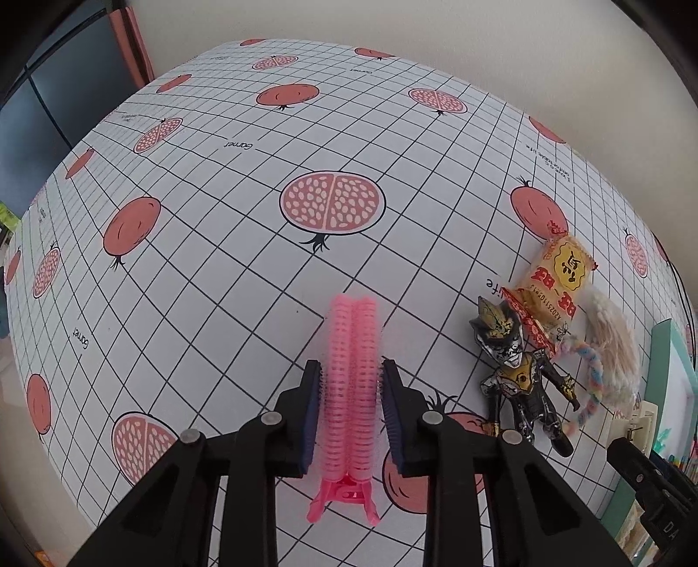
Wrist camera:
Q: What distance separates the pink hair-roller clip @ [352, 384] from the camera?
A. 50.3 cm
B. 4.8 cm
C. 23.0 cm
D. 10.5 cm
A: D
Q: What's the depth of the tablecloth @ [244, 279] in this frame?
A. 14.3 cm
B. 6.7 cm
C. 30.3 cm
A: A
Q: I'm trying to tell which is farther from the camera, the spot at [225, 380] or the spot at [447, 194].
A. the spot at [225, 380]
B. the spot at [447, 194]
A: B
